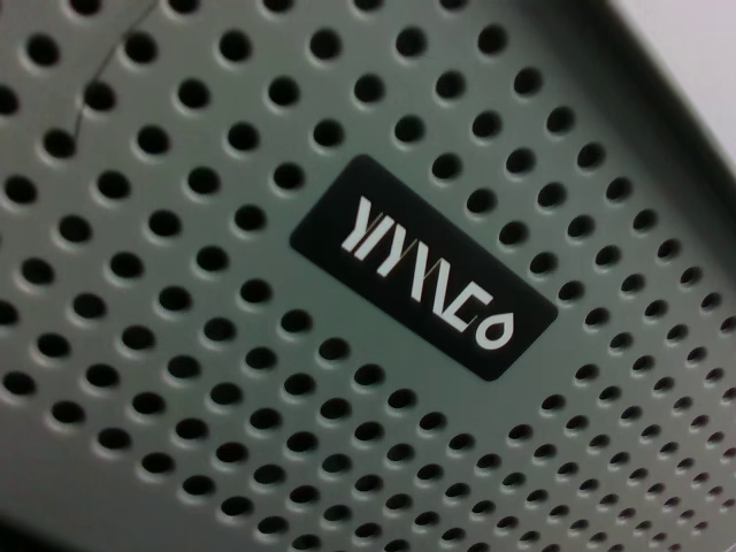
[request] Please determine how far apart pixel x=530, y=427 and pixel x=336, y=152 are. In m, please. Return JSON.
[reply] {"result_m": 0.080}
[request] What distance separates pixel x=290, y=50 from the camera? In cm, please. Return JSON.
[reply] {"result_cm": 11.4}
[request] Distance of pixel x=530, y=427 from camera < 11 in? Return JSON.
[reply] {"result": true}
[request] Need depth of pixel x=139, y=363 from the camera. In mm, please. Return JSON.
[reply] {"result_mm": 131}
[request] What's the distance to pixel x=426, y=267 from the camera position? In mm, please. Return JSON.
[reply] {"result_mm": 135}
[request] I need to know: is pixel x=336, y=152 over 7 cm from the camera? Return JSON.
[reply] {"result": true}
